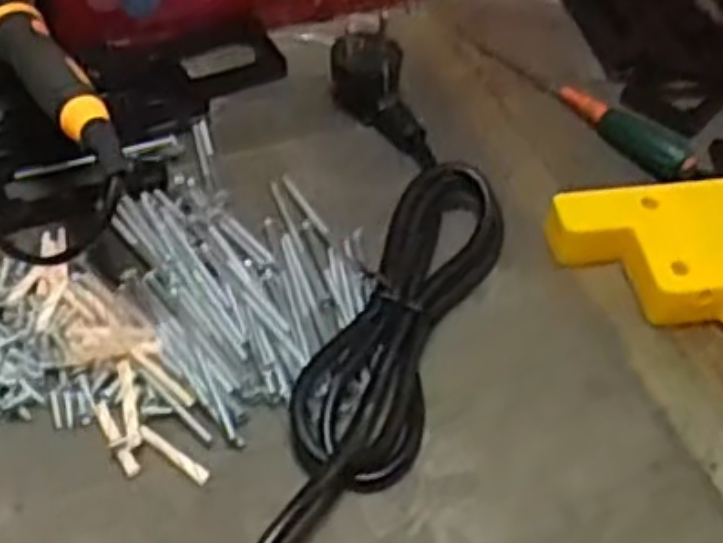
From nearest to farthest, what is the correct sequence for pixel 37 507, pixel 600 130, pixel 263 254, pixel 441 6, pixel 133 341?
pixel 37 507 → pixel 133 341 → pixel 263 254 → pixel 600 130 → pixel 441 6

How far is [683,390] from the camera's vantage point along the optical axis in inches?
16.87

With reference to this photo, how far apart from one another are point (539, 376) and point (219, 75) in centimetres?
22.3

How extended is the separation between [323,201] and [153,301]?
0.092 meters

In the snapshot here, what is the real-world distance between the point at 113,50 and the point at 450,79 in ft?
0.557

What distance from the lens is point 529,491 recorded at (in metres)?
0.391

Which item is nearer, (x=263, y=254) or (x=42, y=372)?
(x=42, y=372)

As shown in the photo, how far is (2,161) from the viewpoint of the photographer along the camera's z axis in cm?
47.4

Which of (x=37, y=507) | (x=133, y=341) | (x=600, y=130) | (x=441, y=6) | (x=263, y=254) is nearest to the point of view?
(x=37, y=507)

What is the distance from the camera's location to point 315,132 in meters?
0.511

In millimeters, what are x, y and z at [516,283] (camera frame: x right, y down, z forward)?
(64, 5, 453)

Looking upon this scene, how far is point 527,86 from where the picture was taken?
54.0 centimetres

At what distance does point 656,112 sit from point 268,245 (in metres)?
0.214

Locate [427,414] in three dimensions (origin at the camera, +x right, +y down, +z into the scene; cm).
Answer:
(2.4, 5.3, 41.1)

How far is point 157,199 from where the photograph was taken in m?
0.467

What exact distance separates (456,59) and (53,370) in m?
0.267

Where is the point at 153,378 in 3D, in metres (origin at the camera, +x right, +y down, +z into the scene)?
(-0.077, 0.040, 0.406)

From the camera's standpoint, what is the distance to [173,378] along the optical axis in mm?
406

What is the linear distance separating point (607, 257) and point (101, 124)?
21.4cm

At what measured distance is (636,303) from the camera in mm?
450

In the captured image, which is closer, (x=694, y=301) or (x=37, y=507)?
(x=37, y=507)

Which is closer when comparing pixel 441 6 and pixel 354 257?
pixel 354 257

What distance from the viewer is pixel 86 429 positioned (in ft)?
1.301
